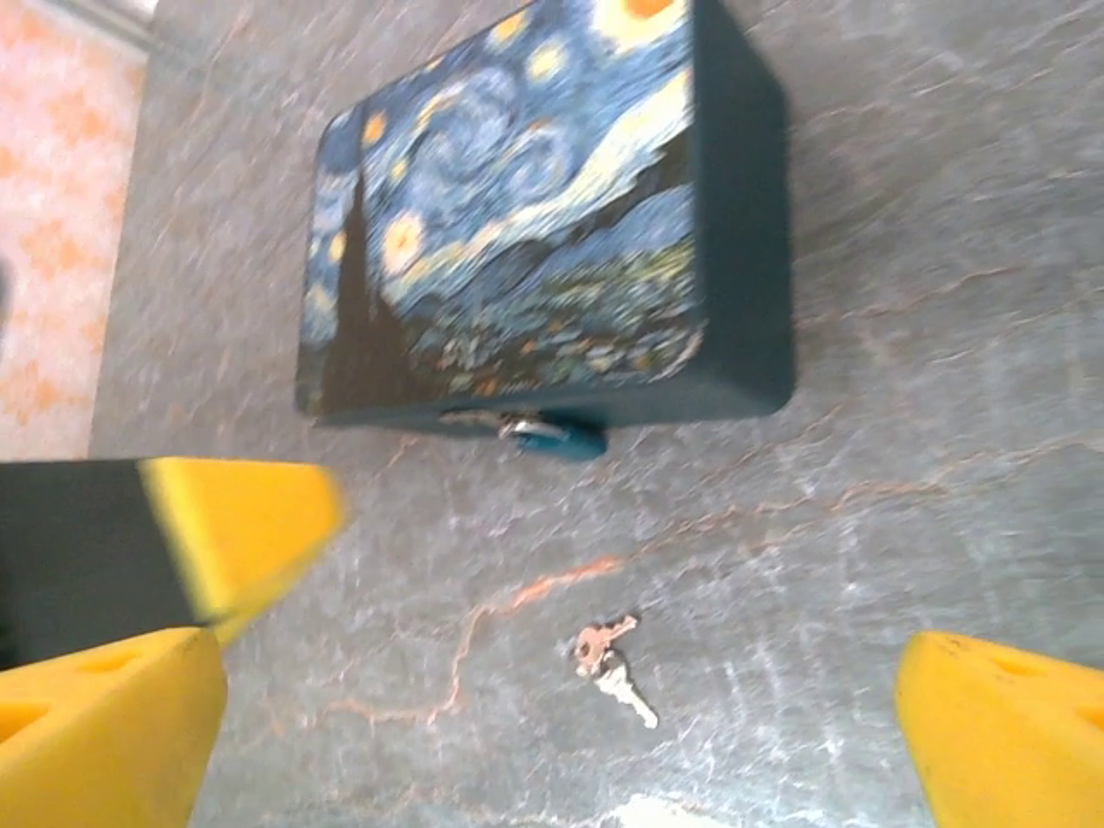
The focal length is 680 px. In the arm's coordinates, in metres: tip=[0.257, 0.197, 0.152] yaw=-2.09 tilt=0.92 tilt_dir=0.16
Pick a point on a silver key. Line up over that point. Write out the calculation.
Silver key: pixel (611, 680)
Where the gripper would land: (858, 603)
Error right in the picture: about -0.087 m
Error up in the picture: about -0.030 m
Picture right, in the arm's axes = (cos(yaw), sin(yaw)) = (cos(-2.09), sin(-2.09)) = (-0.496, -0.868)
Picture up, in the arm's axes = (-sin(yaw), cos(yaw)) = (0.868, -0.496)
Move = error right * picture right + error up * picture up = -0.087 * (-0.496, -0.868) + (-0.030) * (0.868, -0.496) = (0.017, 0.090) m
New position = tip + move = (0.257, 0.197) + (0.017, 0.090) = (0.274, 0.287) m
Length of the move = sqrt(0.017^2 + 0.090^2) = 0.092 m
Already lined up (within 0.02 m)? 0.092 >= 0.02, so no
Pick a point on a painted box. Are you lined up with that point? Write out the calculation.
Painted box: pixel (549, 233)
Where the gripper would land: (858, 603)
Error right in the picture: about -0.052 m
Error up in the picture: about 0.104 m
Picture right, in the arm's axes = (cos(yaw), sin(yaw)) = (cos(-2.09), sin(-2.09)) = (-0.496, -0.868)
Picture up, in the arm's axes = (-sin(yaw), cos(yaw)) = (0.868, -0.496)
Move = error right * picture right + error up * picture up = -0.052 * (-0.496, -0.868) + 0.104 * (0.868, -0.496) = (0.116, -0.006) m
New position = tip + move = (0.257, 0.197) + (0.116, -0.006) = (0.373, 0.191) m
Length of the move = sqrt(0.116^2 + (-0.006)^2) = 0.116 m
Lined up (within 0.02 m)? 0.116 >= 0.02, so no
